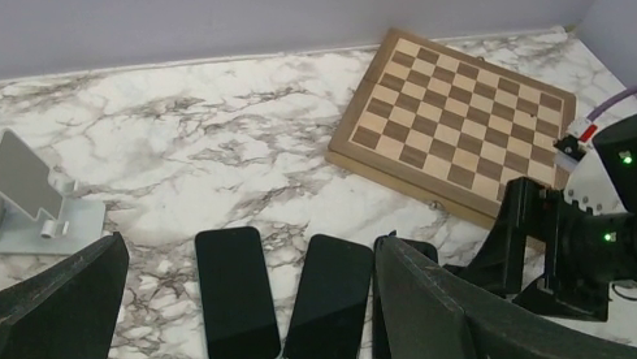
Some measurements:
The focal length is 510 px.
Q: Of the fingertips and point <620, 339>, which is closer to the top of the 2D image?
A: the fingertips
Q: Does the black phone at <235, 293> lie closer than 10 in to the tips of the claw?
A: no
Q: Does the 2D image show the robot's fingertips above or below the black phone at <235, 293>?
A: above
